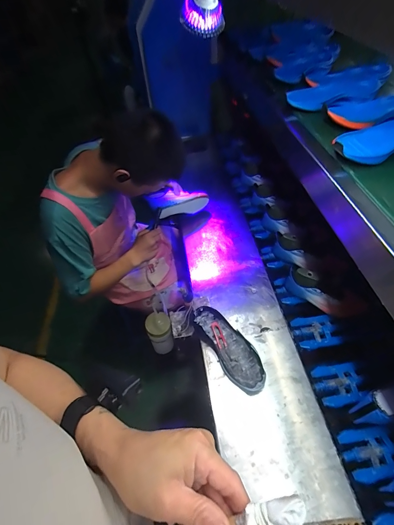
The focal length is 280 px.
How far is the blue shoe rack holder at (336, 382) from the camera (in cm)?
69.3
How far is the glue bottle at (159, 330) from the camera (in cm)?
85.0
